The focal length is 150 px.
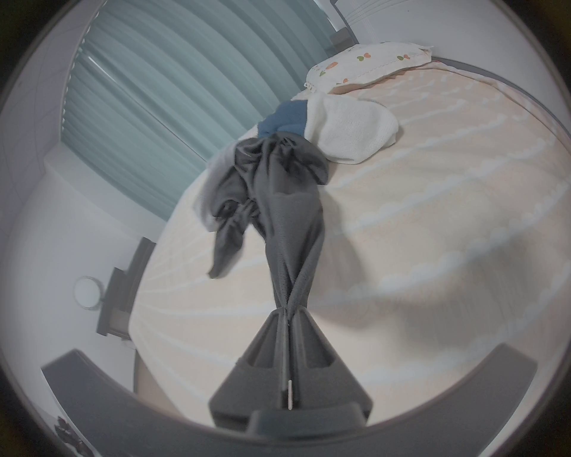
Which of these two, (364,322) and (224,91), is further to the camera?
(224,91)

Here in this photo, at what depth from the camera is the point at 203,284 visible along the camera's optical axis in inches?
11.93

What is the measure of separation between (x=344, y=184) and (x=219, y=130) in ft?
5.126

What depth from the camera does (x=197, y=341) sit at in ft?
0.748

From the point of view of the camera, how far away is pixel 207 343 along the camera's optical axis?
0.211 metres

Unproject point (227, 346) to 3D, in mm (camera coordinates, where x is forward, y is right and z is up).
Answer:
(185, -83, -172)

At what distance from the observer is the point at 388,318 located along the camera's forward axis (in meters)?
0.103

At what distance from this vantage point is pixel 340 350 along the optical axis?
0.366 ft

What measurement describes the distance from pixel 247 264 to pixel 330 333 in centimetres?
16.7

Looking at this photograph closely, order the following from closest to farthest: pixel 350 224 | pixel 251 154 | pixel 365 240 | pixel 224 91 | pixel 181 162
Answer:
pixel 365 240
pixel 350 224
pixel 251 154
pixel 224 91
pixel 181 162

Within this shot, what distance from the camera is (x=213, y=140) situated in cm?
135.0

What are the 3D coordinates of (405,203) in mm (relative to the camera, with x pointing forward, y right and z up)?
(140, 131, 27)

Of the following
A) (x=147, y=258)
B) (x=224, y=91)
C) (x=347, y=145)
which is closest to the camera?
(x=347, y=145)

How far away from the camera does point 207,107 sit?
108.3cm

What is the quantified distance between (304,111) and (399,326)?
0.300m

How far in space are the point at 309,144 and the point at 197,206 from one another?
0.924 ft

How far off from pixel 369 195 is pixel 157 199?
2798mm

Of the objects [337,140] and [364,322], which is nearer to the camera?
[364,322]

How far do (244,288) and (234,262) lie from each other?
0.214ft

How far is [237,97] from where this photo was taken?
103.9 centimetres

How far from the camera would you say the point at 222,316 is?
8.74 inches

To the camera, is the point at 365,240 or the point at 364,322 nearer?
the point at 364,322

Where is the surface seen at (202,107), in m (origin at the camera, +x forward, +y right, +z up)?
(1.073, -0.753, 1.103)
